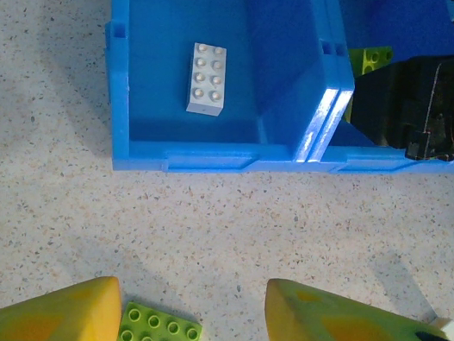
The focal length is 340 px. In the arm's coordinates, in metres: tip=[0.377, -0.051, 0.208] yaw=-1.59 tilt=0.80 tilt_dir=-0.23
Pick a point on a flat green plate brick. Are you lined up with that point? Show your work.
Flat green plate brick: pixel (160, 332)
Where the gripper would land if it went straight down: (142, 283)
Offset right in the picture ≈ 0.016 m
Offset up in the picture ≈ -0.037 m
Picture right, in the arm's axes = (cos(yaw), sin(yaw)) = (cos(-1.59), sin(-1.59)) = (-0.019, -1.000)
Picture up, in the arm's axes = (-sin(yaw), cos(yaw)) = (1.000, -0.019)
Move = offset right * picture right + offset up * picture up = 0.016 * (-0.019, -1.000) + (-0.037) * (1.000, -0.019) = (-0.037, -0.015) m
Goal = tip + move = (0.377, -0.051) + (-0.037, -0.015) = (0.340, -0.066) m
Distance to move = sqrt((-0.037)^2 + (-0.015)^2) = 0.040 m
Lined up (within 0.02 m)? 0.040 >= 0.02, so no
